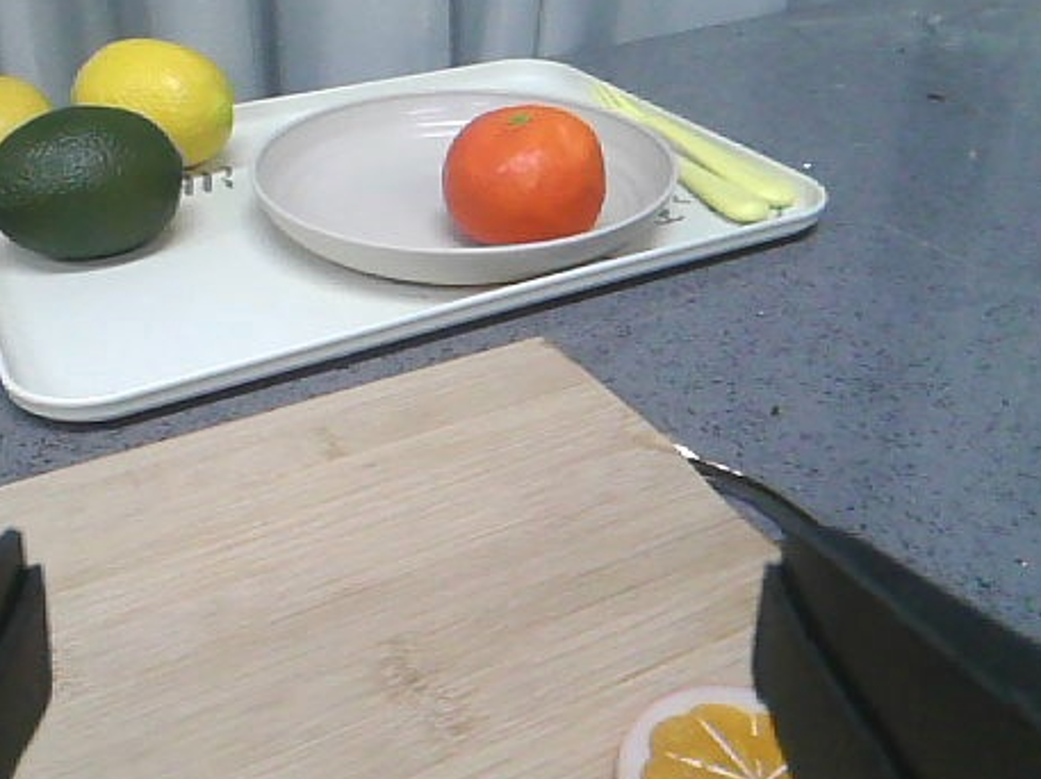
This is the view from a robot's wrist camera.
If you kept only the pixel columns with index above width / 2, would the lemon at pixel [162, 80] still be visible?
no
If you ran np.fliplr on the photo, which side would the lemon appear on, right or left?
right
